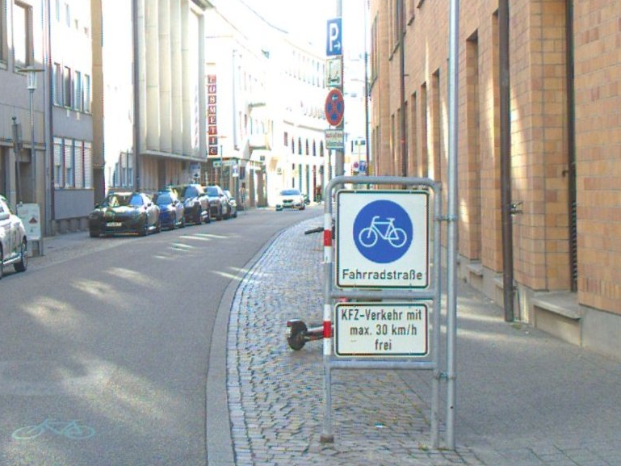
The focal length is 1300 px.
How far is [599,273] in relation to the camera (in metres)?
12.1

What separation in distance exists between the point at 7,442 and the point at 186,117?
66.0 metres

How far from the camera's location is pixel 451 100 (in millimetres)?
23010

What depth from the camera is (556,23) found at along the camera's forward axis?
46.0ft

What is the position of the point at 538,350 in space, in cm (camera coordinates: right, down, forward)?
(207, 102, 1243)

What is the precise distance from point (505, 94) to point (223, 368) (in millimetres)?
6953

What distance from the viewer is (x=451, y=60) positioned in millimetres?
22986

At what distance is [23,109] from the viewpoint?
39125 millimetres

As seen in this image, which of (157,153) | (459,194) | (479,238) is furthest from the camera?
(157,153)

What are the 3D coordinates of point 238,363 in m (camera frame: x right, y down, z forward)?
(-0.65, 1.13, 11.87)

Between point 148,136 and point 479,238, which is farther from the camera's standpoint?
point 148,136

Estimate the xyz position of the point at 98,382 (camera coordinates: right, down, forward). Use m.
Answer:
(-1.70, 1.15, 10.41)

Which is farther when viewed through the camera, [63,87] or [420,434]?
[63,87]

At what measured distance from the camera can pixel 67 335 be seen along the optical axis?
44.2 feet

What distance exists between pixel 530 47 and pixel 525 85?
1.68 ft

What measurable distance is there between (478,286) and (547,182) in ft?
17.9

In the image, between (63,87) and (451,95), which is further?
(63,87)

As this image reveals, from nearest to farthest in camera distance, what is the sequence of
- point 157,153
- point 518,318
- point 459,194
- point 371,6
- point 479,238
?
point 518,318, point 479,238, point 459,194, point 371,6, point 157,153

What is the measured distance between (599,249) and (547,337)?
4.79ft

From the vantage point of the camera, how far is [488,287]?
60.0 ft

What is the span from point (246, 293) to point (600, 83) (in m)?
8.30

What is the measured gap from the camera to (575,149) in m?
14.0

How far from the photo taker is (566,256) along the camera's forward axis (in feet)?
46.3
